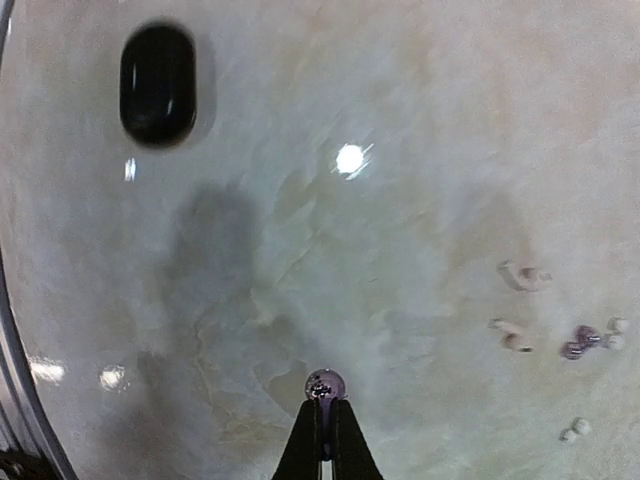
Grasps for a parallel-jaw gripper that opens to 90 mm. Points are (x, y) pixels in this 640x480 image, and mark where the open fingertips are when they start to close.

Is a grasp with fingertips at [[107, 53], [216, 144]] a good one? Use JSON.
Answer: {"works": true}

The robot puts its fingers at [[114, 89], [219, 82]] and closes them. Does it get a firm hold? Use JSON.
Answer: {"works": true}

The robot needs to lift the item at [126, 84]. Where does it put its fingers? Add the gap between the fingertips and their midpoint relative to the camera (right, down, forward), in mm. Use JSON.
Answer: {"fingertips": [[113, 95], [220, 80]], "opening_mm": 61, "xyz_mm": [-81, -78, 151]}

